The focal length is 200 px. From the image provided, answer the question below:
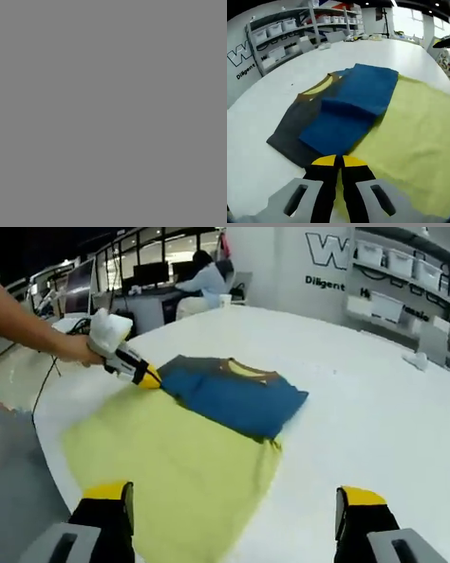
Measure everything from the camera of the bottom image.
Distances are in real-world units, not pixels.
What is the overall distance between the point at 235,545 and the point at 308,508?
0.335ft

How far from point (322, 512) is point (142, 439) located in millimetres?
289

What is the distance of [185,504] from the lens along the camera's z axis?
220mm

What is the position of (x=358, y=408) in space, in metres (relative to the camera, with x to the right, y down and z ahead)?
(0.284, 0.028, 0.361)

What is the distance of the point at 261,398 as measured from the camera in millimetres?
382

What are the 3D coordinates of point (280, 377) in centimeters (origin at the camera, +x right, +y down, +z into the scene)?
(12.7, -3.9, 44.7)

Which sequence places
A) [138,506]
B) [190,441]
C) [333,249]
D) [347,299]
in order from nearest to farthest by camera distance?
[138,506], [190,441], [347,299], [333,249]

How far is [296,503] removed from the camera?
0.215m

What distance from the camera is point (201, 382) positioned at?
43.3cm

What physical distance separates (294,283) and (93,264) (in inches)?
96.71

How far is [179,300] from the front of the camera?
7.035ft

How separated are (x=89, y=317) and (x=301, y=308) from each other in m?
2.517

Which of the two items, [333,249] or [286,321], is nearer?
[286,321]

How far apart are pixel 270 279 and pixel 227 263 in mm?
609

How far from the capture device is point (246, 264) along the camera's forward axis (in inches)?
88.51

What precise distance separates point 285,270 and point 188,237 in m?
2.309

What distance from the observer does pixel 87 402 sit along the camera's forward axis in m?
0.390

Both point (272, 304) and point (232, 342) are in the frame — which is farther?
point (272, 304)

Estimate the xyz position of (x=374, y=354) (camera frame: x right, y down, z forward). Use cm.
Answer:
(57.5, -15.9, 60.8)

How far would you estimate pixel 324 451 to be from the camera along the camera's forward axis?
0.918 feet

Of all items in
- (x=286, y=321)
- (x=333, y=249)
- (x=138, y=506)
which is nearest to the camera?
(x=138, y=506)

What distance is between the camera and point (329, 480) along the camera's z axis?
237 millimetres
